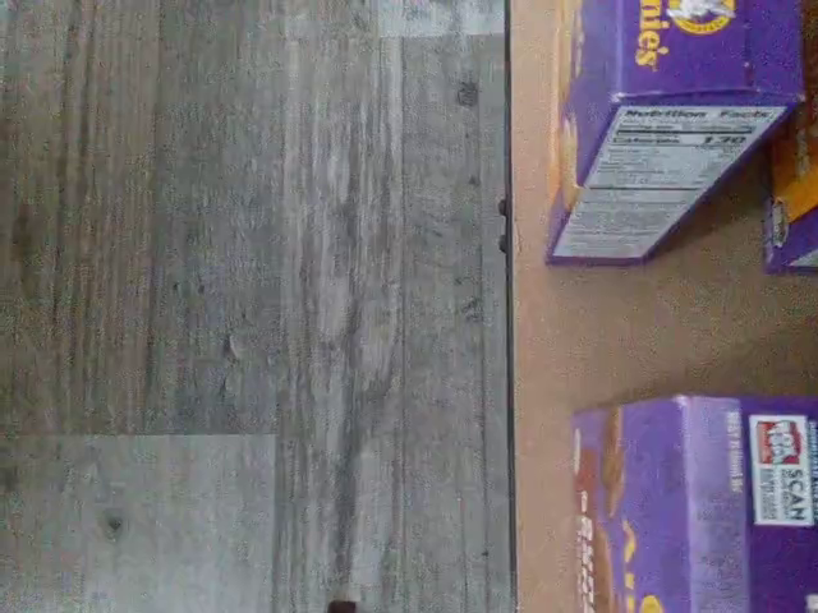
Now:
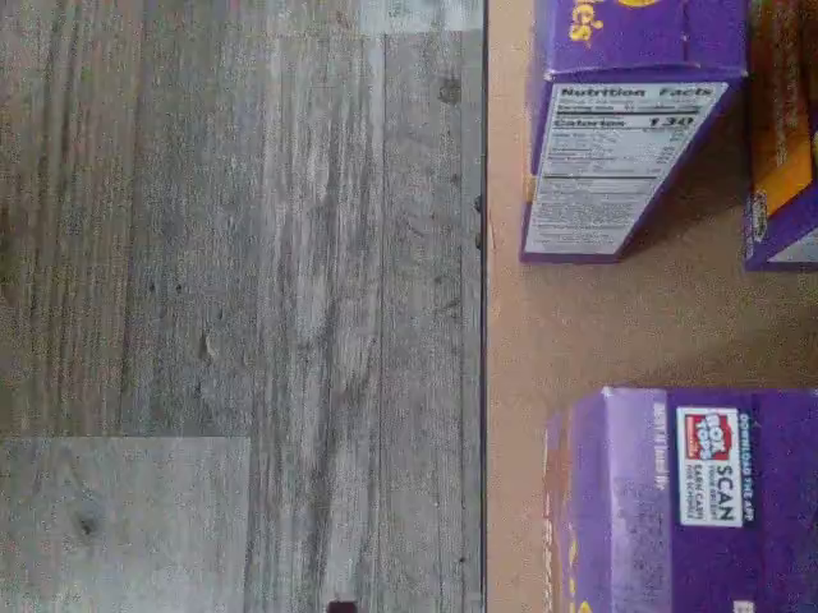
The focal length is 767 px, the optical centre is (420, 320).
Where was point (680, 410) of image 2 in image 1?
[753, 418]
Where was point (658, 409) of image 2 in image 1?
[733, 417]
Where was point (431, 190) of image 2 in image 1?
[450, 192]
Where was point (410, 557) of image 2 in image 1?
[434, 551]
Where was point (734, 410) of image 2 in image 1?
[803, 417]
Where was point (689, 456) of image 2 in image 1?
[762, 461]
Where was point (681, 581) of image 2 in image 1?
[756, 577]
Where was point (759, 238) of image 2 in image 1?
[780, 243]
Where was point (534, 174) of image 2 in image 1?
[580, 185]
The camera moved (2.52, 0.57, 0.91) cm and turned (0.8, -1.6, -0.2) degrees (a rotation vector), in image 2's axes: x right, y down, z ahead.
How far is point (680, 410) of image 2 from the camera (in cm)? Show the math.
Same point in image 1: (753, 418)
Lens distortion: small
Without the rotation = (753, 418) rotated by (-0.8, 1.6, 0.2) degrees = (779, 431)
Disparity in x = 779 − 680 = 99 px
Pixels from centre = 779 − 420 = 359 px
Depth = (focal length × move right − pixels from centre × move ahead) ÷ disparity = (767 × 2.52 − 359 × 0.91) ÷ 99 = (1932.84 − 326.69) ÷ 99 = 1606.15 ÷ 99 = 16.2 cm
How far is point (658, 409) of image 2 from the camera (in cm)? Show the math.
Same point in image 1: (733, 417)
Lens distortion: small
Without the rotation = (733, 417) rotated by (-0.8, 1.6, 0.2) degrees = (759, 430)
Disparity in x = 759 − 658 = 101 px
Pixels from centre = 759 − 420 = 339 px
Depth = (focal length × move right − pixels from centre × move ahead) ÷ disparity = (767 × 2.52 − 339 × 0.91) ÷ 101 = (1932.84 − 308.49) ÷ 101 = 1624.35 ÷ 101 = 16.1 cm
